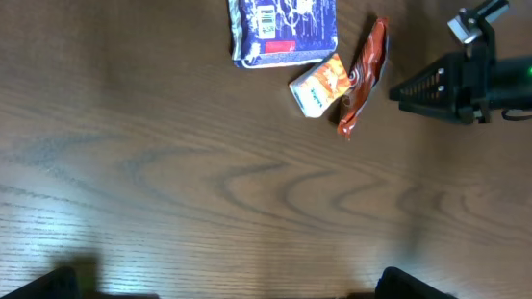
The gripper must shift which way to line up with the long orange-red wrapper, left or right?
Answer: right
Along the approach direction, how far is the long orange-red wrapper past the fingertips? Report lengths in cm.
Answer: around 39.0 cm
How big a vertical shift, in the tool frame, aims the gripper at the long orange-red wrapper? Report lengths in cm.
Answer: up 0.7 cm
